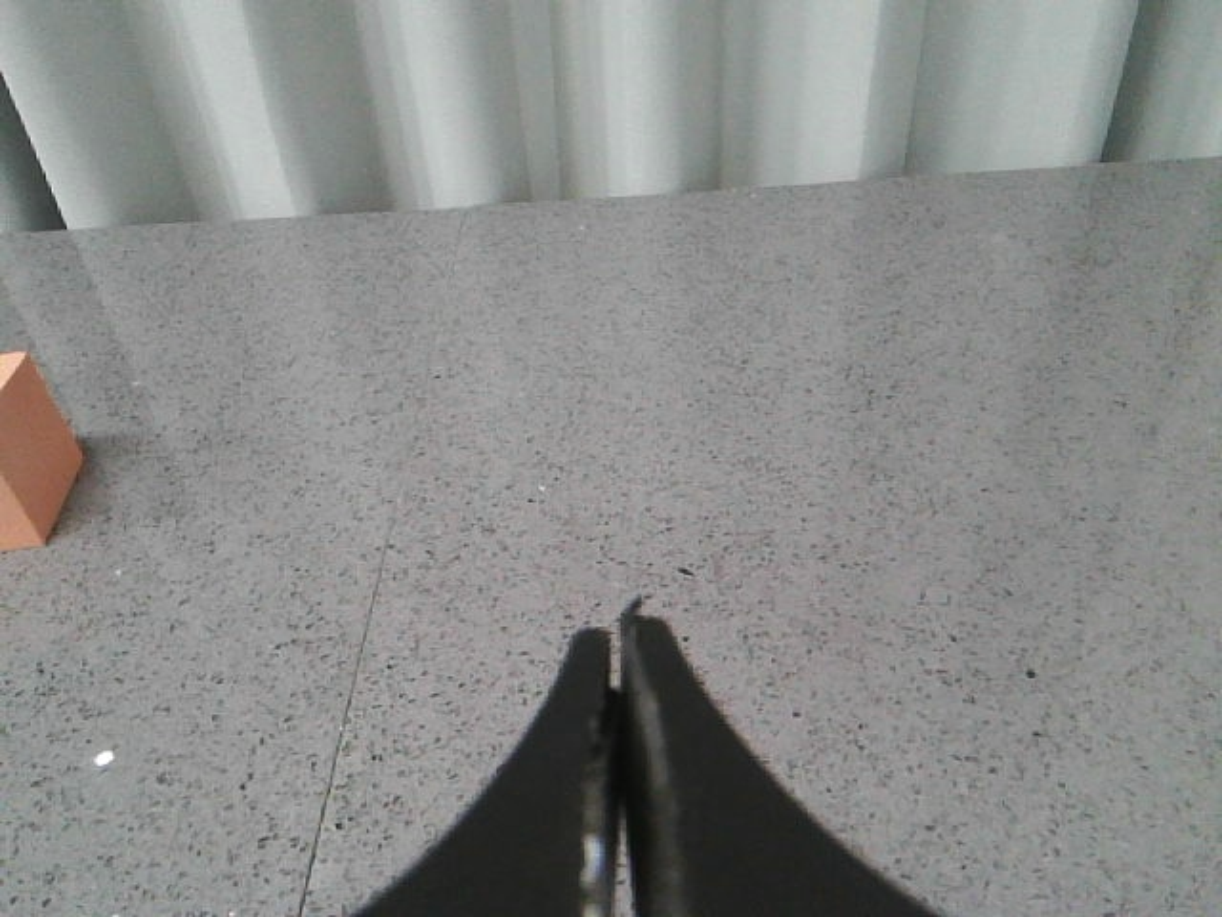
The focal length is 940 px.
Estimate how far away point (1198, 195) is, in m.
0.616
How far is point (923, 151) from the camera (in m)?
0.677
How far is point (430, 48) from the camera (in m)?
0.594
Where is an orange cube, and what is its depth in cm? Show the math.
Pixel: (41, 453)
Edge pixels: (41, 377), (41, 545)
Apparent span = 545 - 377 = 168 px
Real span ≈ 7.4 cm
Distance from the camera = focal length * real span / apparent span = 940 * 7.4 / 168 = 41.4 cm
